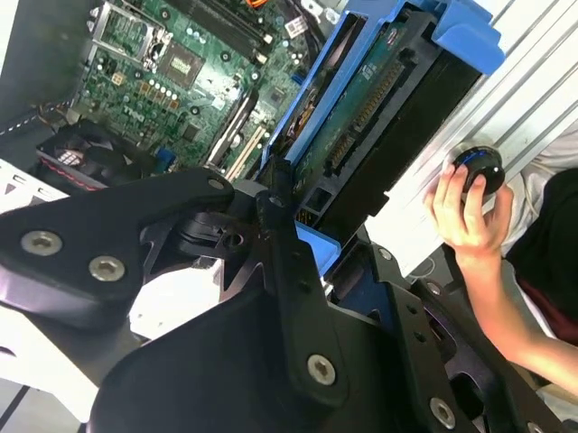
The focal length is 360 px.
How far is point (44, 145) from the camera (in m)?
0.325
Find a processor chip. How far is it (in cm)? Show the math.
Location: (181, 65)
Edges: (164, 56), (196, 75)
Apparent span = √((196 - 164)² + (75 - 56)²) = 37 px
Physical span ≈ 4.1 cm
Distance = focal length · physical span / apparent span = 360 · 4.1 / 37 = 39.9 cm
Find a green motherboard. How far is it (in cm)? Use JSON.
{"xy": [209, 104], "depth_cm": 43.2}
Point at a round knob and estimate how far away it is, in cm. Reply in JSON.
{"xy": [482, 160], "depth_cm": 44.1}
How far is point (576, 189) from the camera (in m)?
0.670
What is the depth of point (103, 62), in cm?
40.5
